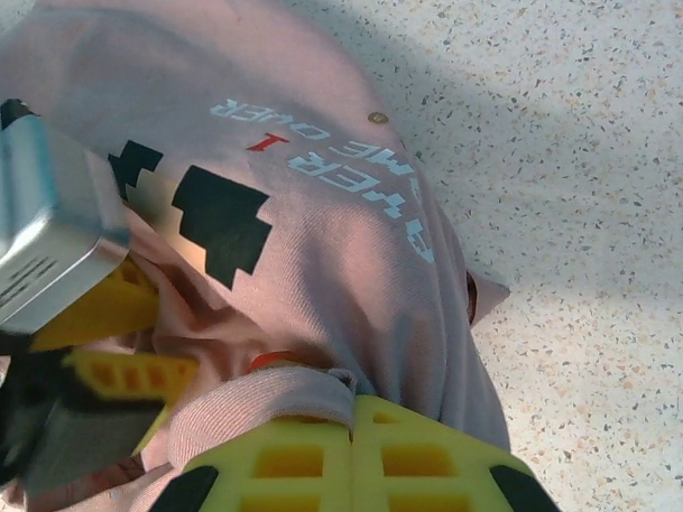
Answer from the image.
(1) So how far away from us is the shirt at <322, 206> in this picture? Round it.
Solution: Roughly 0.11 m.
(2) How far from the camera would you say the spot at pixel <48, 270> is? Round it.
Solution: I'd estimate 0.11 m.
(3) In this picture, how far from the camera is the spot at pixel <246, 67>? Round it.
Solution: 0.18 m or so.
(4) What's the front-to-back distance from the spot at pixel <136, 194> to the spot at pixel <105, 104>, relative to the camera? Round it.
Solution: Just about 0.04 m.
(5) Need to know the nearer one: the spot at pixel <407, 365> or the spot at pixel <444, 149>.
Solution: The spot at pixel <407, 365>, I think.
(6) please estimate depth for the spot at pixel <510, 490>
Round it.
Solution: About 0.06 m from the camera.
